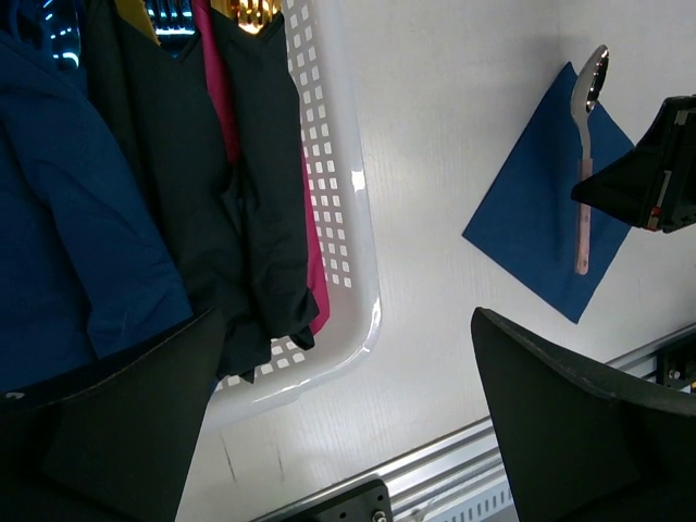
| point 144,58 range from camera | 19.9 centimeters |
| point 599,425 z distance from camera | 7.3 centimeters |
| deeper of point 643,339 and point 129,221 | point 643,339 |
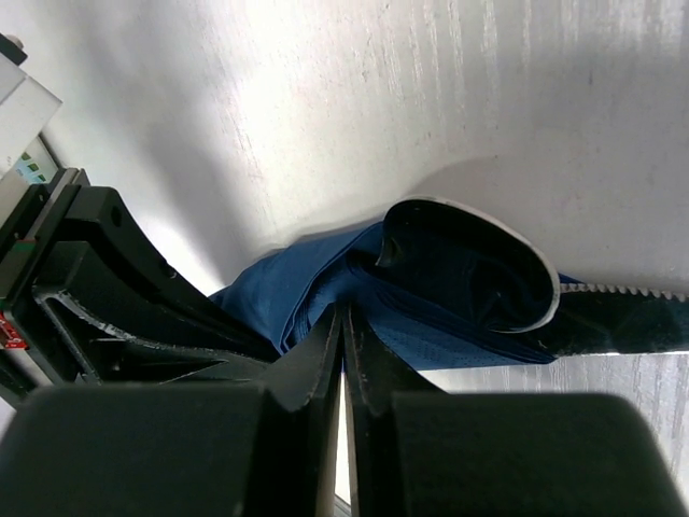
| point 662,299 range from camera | 8.8 centimeters |
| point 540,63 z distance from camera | 8.0 centimeters |
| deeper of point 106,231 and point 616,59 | point 106,231 |
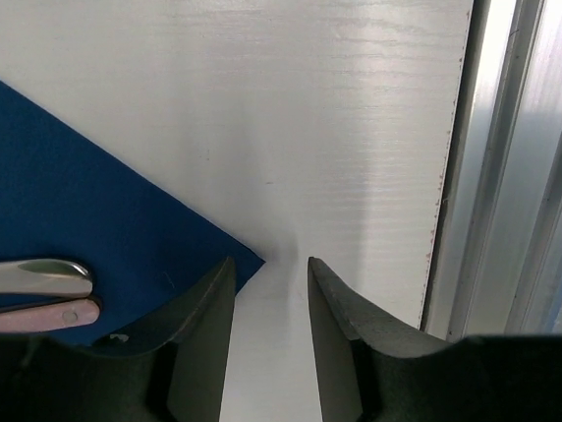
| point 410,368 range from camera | 4.1 centimeters |
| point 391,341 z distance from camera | 7.0 centimeters |
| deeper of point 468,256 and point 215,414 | point 468,256 |
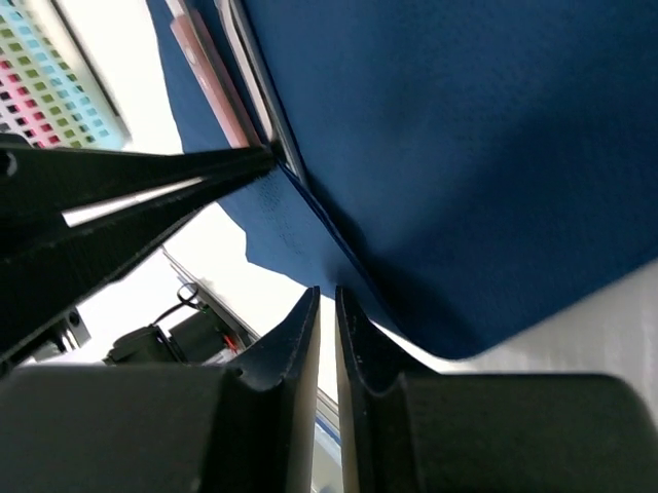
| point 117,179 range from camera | 10.8 centimeters |
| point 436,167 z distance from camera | 9.2 centimeters |
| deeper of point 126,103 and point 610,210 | point 126,103 |
